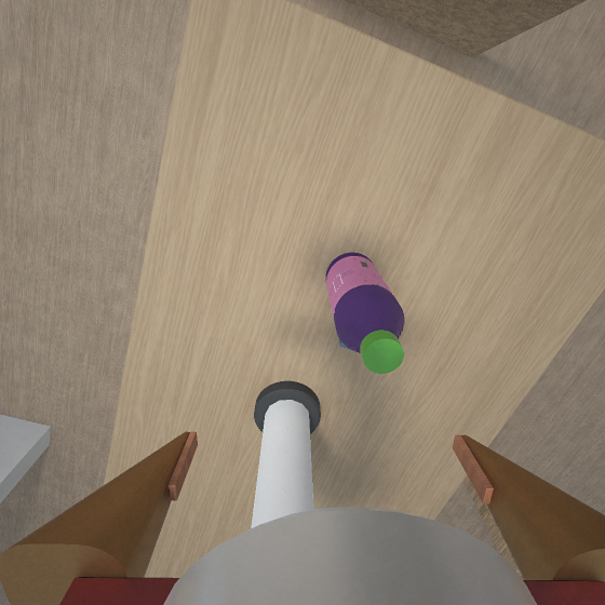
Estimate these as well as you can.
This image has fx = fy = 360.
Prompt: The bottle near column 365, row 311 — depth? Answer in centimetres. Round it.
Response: 28

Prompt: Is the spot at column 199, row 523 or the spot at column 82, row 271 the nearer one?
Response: spot at column 199, row 523

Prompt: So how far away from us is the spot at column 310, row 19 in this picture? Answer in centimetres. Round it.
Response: 32

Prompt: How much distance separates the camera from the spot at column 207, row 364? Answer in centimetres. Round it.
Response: 46

